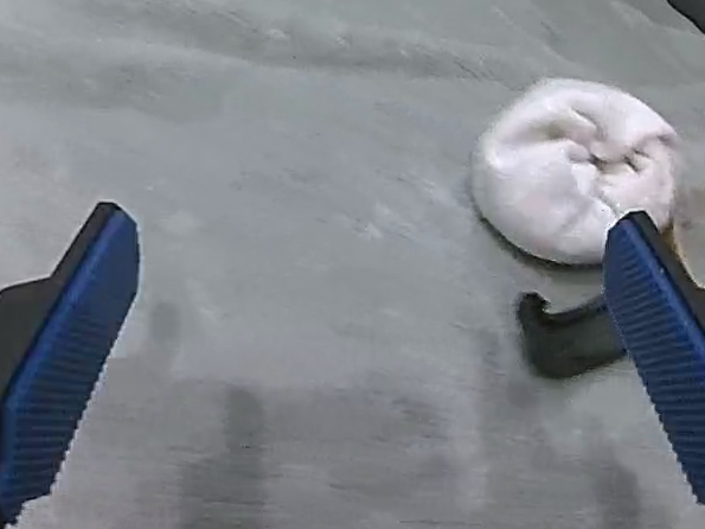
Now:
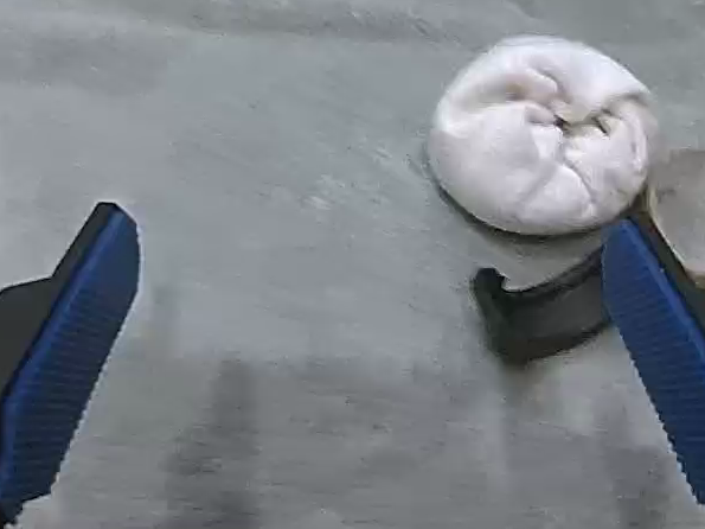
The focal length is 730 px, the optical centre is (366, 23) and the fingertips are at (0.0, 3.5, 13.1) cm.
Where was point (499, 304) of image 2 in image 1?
[540, 326]
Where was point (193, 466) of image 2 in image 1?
[236, 476]
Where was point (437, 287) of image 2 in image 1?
[483, 310]
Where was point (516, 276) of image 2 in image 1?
[555, 301]
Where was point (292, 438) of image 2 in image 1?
[338, 450]
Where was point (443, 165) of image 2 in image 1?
[488, 197]
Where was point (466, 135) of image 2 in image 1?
[511, 171]
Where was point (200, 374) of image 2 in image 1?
[265, 386]
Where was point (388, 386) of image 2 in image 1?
[436, 399]
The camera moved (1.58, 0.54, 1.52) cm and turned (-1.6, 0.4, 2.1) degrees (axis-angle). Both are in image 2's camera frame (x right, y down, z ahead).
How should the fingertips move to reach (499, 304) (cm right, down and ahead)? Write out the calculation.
In image 1: (540, 326)
Lens distortion: too large to triangulate
Depth ≈ 16.4 cm
Right of the camera ≈ 3.2 cm
Down from the camera ≈ 6.7 cm
From the fingertips = (right, down, depth) - fingertips = (3.2, 6.7, 16.4) - (0.0, 3.5, 13.1) = (3.2, 3.2, 3.3) cm
Between the fingers? no
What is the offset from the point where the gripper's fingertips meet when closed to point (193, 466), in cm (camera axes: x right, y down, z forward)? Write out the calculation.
In image 1: (236, 476)
Lens distortion: too large to triangulate
Depth ≈ 13.2 cm
Right of the camera ≈ -3.7 cm
Down from the camera ≈ 9.5 cm
From the fingertips = (right, down, depth) - fingertips = (-3.7, 9.5, 13.2) - (0.0, 3.5, 13.1) = (-3.7, 6.0, 0.1) cm
Between the fingers? no
